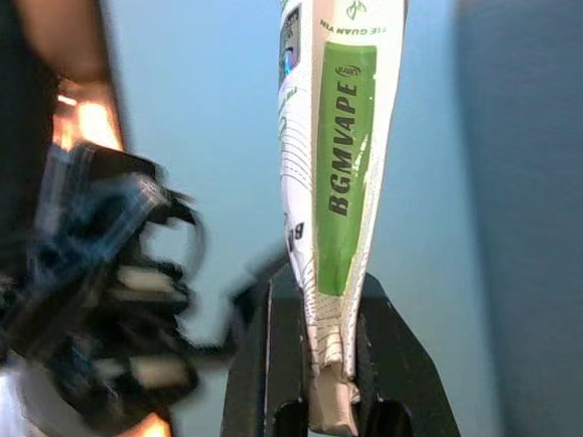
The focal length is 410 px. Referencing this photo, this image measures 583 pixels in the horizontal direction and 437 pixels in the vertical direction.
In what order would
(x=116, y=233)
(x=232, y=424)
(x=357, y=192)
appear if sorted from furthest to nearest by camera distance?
(x=116, y=233) > (x=357, y=192) > (x=232, y=424)

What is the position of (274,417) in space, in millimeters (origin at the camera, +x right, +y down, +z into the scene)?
(-3, 30, 62)

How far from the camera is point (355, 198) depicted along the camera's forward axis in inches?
3.27

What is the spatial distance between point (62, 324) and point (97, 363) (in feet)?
0.057

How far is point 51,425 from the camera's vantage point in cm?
16.0

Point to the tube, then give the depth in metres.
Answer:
(339,157), 0.085 metres

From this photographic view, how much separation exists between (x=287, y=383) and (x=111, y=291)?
88 millimetres

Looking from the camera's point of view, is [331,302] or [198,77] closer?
[331,302]

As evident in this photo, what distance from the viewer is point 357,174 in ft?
0.275

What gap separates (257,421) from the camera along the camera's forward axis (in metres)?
0.062

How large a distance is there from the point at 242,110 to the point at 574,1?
31.4cm

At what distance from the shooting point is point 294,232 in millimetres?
85

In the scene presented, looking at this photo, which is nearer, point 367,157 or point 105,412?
point 367,157

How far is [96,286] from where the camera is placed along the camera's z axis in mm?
128

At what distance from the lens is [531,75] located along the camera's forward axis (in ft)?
0.930

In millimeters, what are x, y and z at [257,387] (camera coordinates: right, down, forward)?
(-6, 27, 66)

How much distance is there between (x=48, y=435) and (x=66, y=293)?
0.251 feet

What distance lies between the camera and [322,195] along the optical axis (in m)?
0.084
